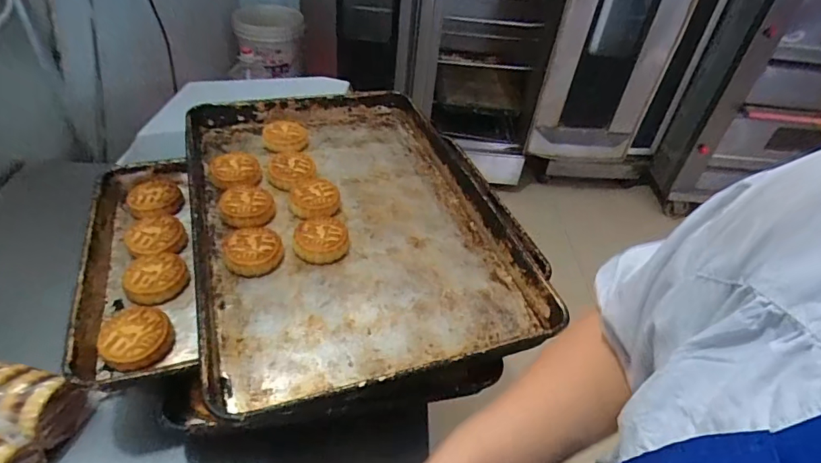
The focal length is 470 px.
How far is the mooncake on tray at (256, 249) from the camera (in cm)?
62.9
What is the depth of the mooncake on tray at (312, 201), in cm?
72.0
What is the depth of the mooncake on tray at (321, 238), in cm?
65.9
